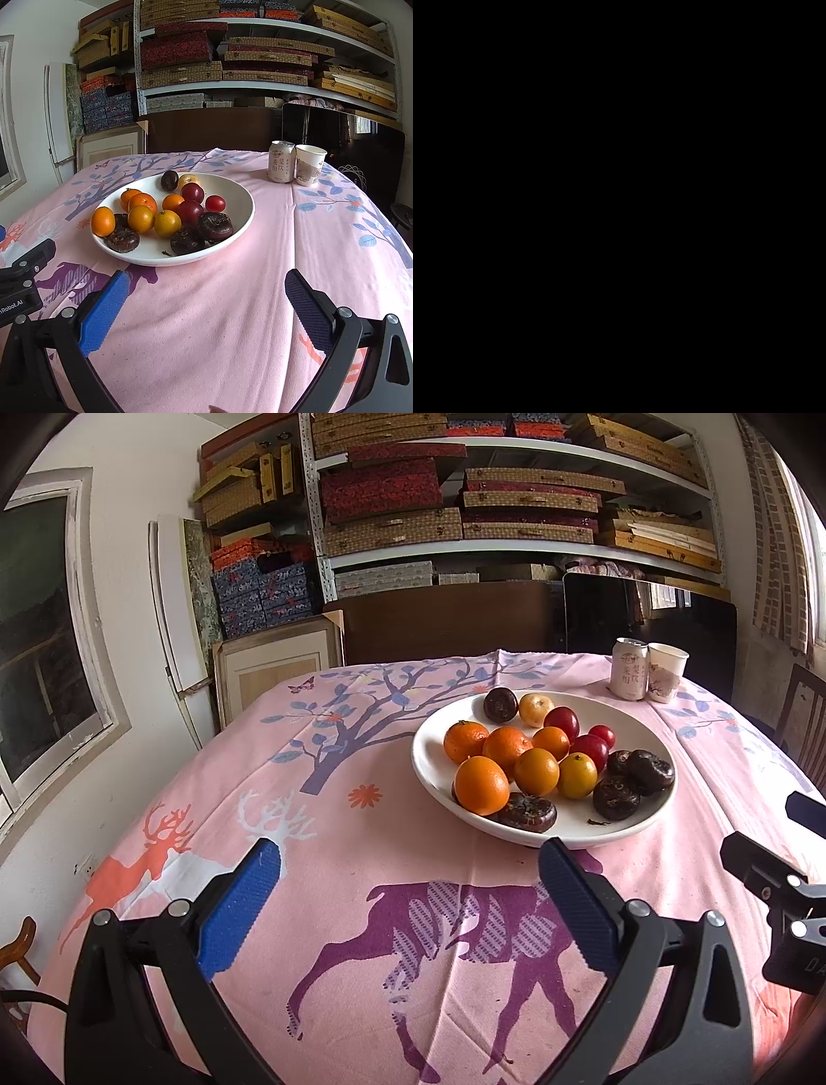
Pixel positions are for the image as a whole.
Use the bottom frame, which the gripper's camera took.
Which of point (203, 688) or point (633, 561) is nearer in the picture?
point (633, 561)

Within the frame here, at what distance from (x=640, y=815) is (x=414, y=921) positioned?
18.6 cm

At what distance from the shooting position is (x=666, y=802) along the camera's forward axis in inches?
6.93

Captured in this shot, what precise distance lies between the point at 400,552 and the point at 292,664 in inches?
24.31

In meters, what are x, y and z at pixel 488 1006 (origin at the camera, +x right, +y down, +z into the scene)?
(0.042, 0.133, 0.124)

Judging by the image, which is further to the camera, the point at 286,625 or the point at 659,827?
the point at 286,625

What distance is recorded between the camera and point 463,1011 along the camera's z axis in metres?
0.12

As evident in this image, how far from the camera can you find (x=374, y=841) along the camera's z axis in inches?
9.59

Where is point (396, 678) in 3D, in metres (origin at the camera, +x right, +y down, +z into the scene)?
(-0.021, -0.135, 0.566)

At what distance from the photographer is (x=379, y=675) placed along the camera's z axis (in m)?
0.59

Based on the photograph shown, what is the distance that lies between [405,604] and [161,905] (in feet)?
3.90

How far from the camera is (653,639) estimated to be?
929 mm

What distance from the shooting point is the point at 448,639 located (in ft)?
3.79

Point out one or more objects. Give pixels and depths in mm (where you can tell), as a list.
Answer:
- white bowl (429, 770)
- paper cup (666, 672): 353 mm

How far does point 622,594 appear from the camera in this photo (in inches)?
34.65

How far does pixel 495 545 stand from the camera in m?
0.98

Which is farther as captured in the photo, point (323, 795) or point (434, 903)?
point (323, 795)

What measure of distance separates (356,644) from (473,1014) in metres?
1.25
